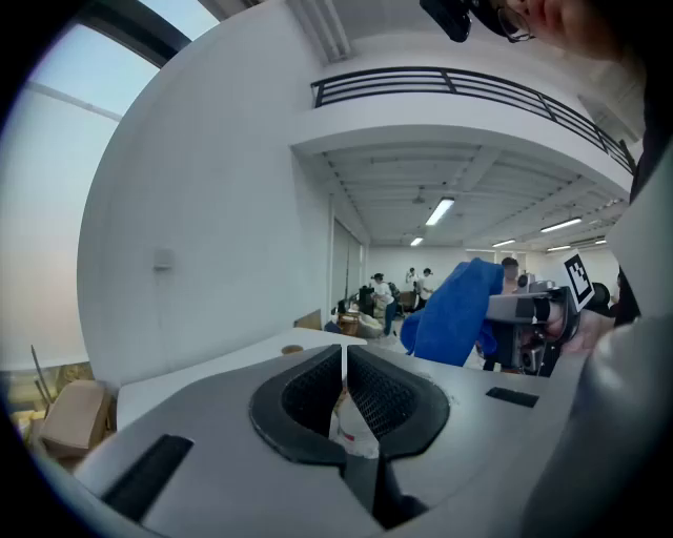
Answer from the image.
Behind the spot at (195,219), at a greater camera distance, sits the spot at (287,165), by 0.67 m.
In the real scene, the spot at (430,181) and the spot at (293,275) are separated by 2.32 m, point to point.
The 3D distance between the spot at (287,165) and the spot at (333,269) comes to 2.19 m.
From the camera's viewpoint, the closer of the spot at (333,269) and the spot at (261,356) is the spot at (261,356).
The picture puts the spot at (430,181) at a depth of 2.01 m.
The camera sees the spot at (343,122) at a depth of 1.08 m.
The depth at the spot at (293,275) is 1.48 m.
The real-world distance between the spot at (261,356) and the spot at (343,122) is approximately 1.81 m.
